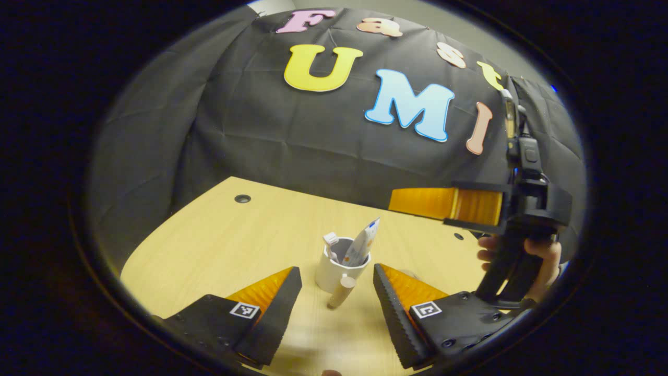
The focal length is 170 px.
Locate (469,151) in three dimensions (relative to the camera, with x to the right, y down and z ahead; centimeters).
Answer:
(71.9, -25.8, 65.6)

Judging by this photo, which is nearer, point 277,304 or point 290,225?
point 277,304

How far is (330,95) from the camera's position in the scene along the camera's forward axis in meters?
0.653

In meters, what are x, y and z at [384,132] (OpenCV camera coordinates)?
(0.226, -0.320, 0.702)

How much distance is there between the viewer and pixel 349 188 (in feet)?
2.589

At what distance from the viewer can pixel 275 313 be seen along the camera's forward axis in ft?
0.236

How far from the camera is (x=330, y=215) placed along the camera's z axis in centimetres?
63.3

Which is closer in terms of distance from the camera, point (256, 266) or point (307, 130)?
point (256, 266)

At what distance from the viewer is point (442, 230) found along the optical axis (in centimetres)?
69.4

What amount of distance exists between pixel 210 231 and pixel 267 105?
67.3 centimetres

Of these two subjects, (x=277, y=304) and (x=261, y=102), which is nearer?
(x=277, y=304)

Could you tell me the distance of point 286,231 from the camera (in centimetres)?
48.4

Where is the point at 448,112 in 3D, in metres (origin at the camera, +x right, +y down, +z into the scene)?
(0.570, -0.465, 0.608)

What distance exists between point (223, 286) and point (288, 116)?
0.771 meters

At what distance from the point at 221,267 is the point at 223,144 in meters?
0.744

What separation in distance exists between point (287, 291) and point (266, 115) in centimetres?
82.5

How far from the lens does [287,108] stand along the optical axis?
66.9cm

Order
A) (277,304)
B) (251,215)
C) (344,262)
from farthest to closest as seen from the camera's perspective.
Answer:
(251,215) → (344,262) → (277,304)

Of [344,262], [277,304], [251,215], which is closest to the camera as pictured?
[277,304]

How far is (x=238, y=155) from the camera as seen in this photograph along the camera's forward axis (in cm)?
74.3

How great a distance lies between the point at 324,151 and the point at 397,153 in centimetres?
33.9

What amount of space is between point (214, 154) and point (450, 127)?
127.5 centimetres

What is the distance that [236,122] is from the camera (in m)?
0.686
